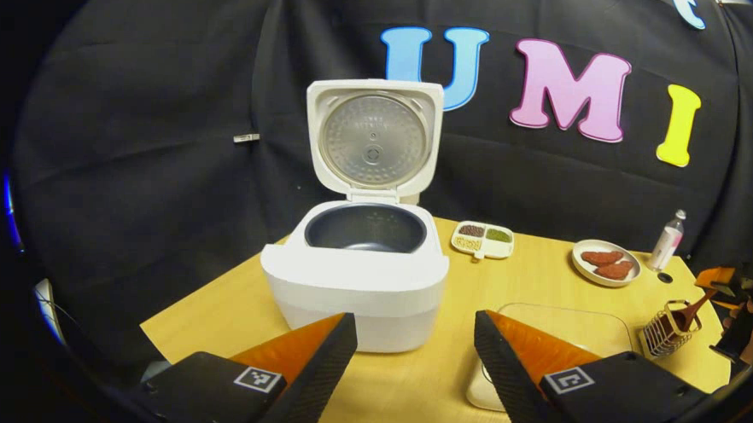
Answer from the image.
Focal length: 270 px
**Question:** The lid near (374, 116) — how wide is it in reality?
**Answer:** Roughly 9.6 inches

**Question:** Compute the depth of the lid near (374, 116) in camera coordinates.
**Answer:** Roughly 18.4 inches

